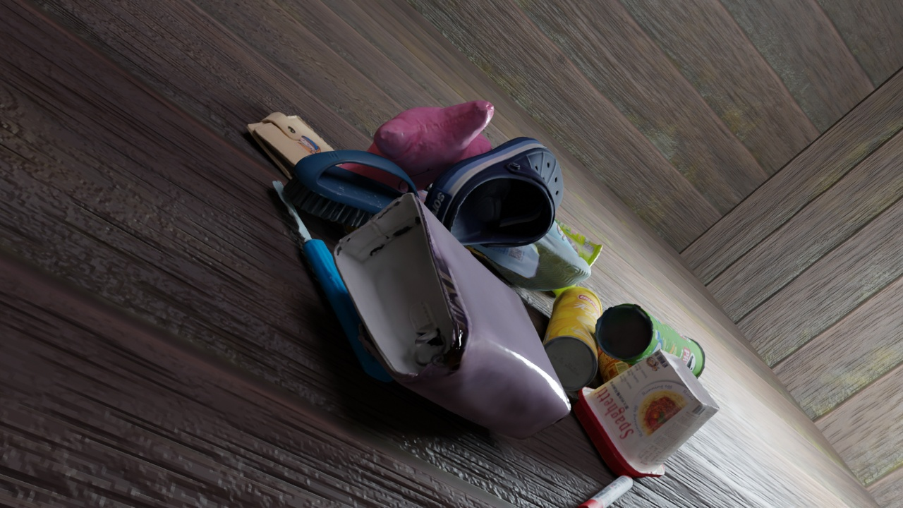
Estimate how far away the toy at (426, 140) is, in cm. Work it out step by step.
Opposite edges: (366, 177), (491, 104)
Physical size across the view ≈ 15.4 cm
Size in the image = √((491 - 366)² + (177 - 104)²) = 145 px
Focal length ≈ 650 px
Depth = focal length · physical size / size in the image = 650 · 15.4 / 145 = 69.0 cm
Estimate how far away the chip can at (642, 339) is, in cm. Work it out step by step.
Opposite edges: (598, 318), (703, 371)
Physical size across the view ≈ 15.3 cm
Size in the image = √((703 - 598)² + (371 - 318)²) = 118 px
Depth = focal length · physical size / size in the image = 650 · 15.3 / 118 = 84.3 cm
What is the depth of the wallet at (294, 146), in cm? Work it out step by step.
Opposite edges: (247, 125), (291, 177)
Physical size across the view ≈ 7.3 cm
Size in the image = √((291 - 247)² + (177 - 125)²) = 68 px
Depth = focal length · physical size / size in the image = 650 · 7.3 / 68 = 69.8 cm
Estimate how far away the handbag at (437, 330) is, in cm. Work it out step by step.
Opposite edges: (353, 231), (549, 426)
Physical size across the view ≈ 22.3 cm
Size in the image = √((549 - 353)² + (426 - 231)²) = 276 px
Depth = focal length · physical size / size in the image = 650 · 22.3 / 276 = 52.5 cm
